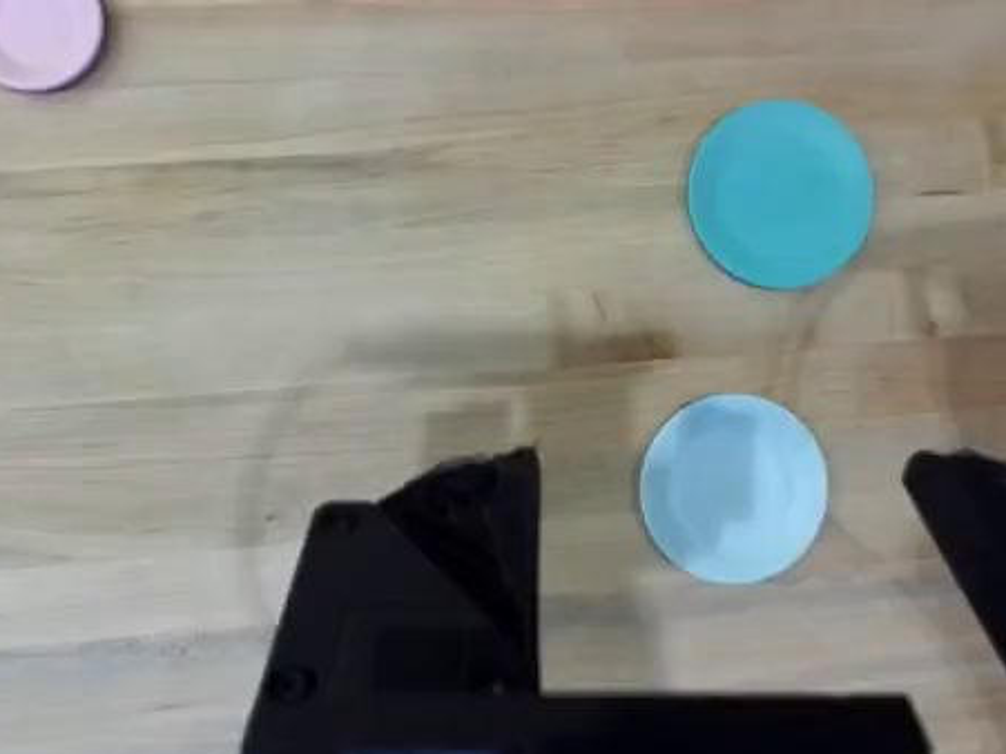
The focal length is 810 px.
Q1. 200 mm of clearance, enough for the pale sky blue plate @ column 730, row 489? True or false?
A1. true

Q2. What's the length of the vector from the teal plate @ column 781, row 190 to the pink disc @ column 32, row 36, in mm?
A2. 450 mm

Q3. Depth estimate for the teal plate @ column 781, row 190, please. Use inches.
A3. 19.6 in

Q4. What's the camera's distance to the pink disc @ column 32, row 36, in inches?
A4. 18.5 in

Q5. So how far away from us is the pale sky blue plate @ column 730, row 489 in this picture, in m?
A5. 0.493 m

